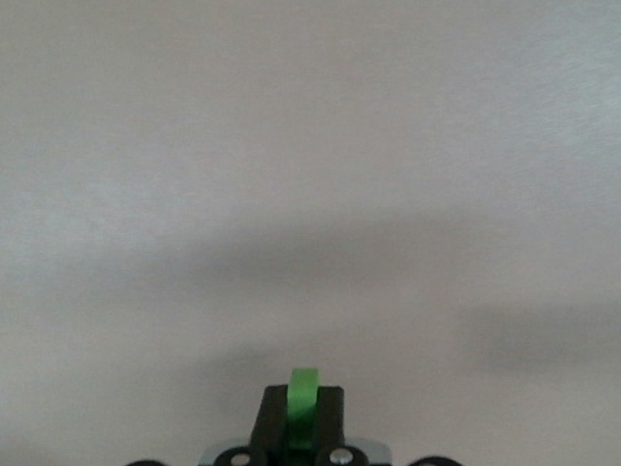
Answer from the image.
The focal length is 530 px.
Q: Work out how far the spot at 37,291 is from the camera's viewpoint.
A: About 11.4 in
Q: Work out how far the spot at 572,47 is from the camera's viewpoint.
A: About 8.5 in
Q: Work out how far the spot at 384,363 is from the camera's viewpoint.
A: About 9.8 in
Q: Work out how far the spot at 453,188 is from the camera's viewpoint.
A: About 9.2 in
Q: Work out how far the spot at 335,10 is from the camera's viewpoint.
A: About 9.4 in
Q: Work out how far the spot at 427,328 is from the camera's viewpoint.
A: About 9.5 in
